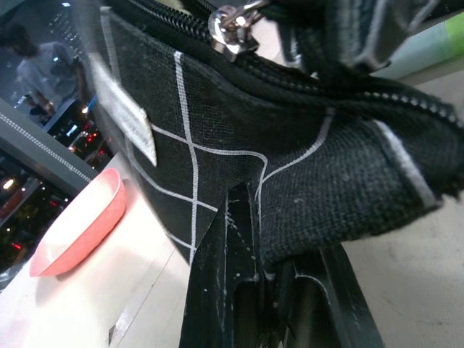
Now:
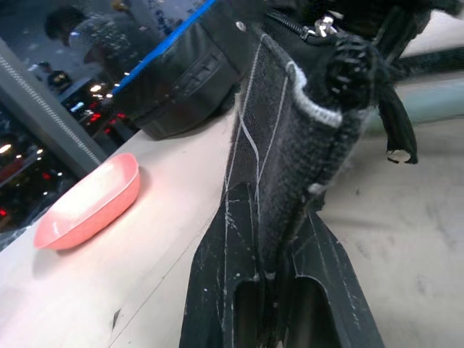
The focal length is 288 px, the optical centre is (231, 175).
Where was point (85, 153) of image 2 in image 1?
[79, 176]
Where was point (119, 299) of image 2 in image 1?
[113, 316]
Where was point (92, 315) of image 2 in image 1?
[89, 335]
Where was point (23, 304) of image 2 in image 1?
[28, 335]
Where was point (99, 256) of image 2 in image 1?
[94, 274]
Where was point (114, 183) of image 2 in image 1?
[103, 200]
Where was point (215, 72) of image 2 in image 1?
hidden
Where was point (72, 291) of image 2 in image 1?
[71, 314]
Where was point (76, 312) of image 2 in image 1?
[75, 335]
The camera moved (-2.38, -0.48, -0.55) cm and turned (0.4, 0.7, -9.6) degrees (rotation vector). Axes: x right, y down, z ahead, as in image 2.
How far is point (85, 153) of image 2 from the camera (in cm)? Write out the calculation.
In image 1: (79, 176)
Lens distortion: small
Corrected for the turn = (79, 176) rotated by (-0.4, -0.7, 9.6) degrees = (76, 152)
Parallax in x = 76 − 85 = -9 px, too small to triangulate
Depth by eye ≈ 76.6 cm
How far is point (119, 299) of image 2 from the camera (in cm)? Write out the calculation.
In image 1: (113, 316)
Lens distortion: small
Corrected for the turn = (113, 316) rotated by (-0.4, -0.7, 9.6) degrees = (86, 297)
Parallax in x = 86 − 119 = -33 px
Pixels from centre = 86 − 231 = -145 px
Depth = (focal length × move right − pixels from centre × move ahead) ÷ parallax = (288 × (-2.38) − (-145) × (-0.55)) ÷ (-33) = (-685.44 − 79.75) ÷ (-33) = -765.19 ÷ (-33) = 23.2 cm
